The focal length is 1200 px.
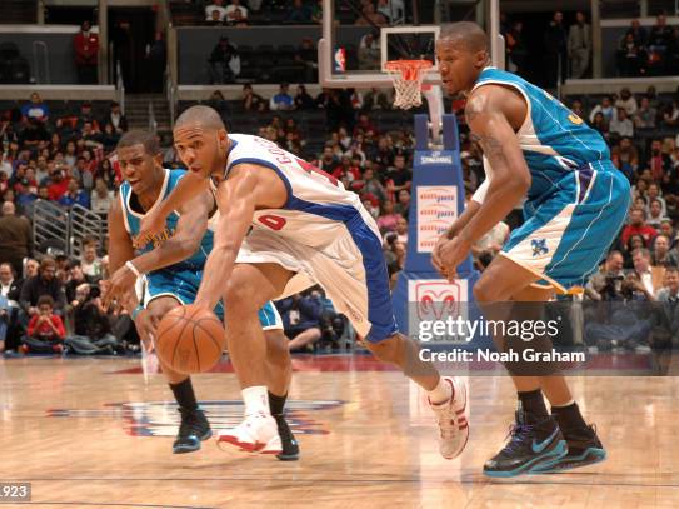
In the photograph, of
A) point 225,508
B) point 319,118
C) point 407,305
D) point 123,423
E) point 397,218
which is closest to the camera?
point 225,508

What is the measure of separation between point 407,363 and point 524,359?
0.63 metres

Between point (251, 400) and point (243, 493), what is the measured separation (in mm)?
418

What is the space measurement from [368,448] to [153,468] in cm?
122

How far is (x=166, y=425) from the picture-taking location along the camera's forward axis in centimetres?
732

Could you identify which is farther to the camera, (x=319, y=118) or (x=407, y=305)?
(x=319, y=118)

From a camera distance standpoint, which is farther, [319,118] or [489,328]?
[319,118]

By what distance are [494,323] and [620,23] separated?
20120mm

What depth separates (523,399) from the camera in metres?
5.35

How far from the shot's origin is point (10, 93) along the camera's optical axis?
921 inches

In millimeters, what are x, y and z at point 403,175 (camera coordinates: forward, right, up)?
(18035, 959, 1185)

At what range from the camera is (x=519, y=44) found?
78.8 feet

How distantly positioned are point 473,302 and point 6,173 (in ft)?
32.0

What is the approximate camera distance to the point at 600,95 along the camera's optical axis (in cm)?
2269

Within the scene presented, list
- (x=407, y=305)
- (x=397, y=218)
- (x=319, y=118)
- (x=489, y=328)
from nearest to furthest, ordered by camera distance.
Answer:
(x=489, y=328), (x=407, y=305), (x=397, y=218), (x=319, y=118)

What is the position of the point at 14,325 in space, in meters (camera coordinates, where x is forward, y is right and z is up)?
(14.81, -4.02, -0.88)

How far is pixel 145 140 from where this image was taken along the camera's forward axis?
6168mm

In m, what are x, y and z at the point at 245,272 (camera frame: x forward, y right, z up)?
(5.30, -0.41, -0.08)

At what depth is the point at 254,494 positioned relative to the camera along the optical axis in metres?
4.77

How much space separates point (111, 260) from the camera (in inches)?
241

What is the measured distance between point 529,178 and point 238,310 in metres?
1.37

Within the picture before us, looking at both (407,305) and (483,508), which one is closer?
(483,508)

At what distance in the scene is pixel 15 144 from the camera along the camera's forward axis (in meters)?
20.1
